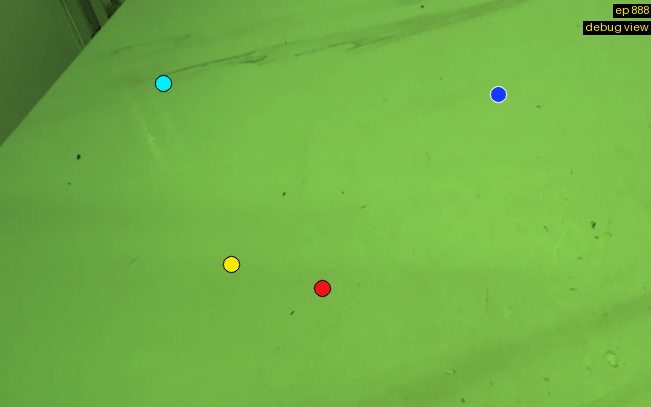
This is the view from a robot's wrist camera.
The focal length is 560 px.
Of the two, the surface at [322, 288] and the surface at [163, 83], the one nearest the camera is the surface at [322, 288].
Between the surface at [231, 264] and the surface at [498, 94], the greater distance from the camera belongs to the surface at [498, 94].
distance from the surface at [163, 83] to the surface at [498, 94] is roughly 19 cm
